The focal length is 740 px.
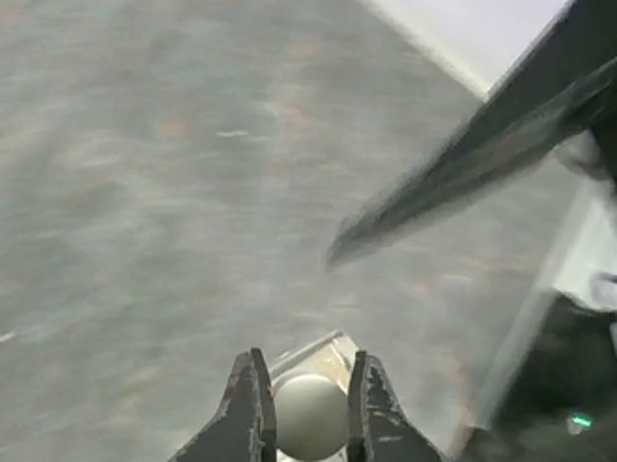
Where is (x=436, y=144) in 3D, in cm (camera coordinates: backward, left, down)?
(-74.0, -12.9, -8.5)

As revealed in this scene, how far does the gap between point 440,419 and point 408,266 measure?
142mm

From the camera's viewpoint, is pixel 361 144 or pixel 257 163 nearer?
pixel 257 163

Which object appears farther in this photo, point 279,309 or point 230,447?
point 279,309

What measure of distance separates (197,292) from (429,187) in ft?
1.43

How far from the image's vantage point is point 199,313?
598 millimetres

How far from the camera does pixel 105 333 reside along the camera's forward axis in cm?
56.8

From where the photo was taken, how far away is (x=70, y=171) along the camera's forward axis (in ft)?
2.00

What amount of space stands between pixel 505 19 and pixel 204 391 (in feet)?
1.62

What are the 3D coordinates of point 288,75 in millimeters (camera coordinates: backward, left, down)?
(-713, 18, -147)

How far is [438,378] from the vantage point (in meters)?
0.64

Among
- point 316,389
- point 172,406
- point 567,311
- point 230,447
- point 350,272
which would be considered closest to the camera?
point 230,447

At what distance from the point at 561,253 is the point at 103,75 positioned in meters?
0.47

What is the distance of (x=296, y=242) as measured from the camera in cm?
64.9

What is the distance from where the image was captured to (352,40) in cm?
75.5

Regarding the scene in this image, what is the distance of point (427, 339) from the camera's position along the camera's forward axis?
2.144 feet

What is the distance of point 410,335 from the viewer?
65.0 cm

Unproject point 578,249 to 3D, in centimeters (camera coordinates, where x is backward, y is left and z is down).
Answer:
(-74.7, -27.9, 2.0)

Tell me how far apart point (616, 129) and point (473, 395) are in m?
0.49

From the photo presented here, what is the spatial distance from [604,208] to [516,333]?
0.20 m

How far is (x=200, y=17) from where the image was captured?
707mm

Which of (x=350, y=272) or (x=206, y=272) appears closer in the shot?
(x=206, y=272)

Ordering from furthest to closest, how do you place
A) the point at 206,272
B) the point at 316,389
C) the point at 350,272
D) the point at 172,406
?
the point at 350,272, the point at 206,272, the point at 172,406, the point at 316,389
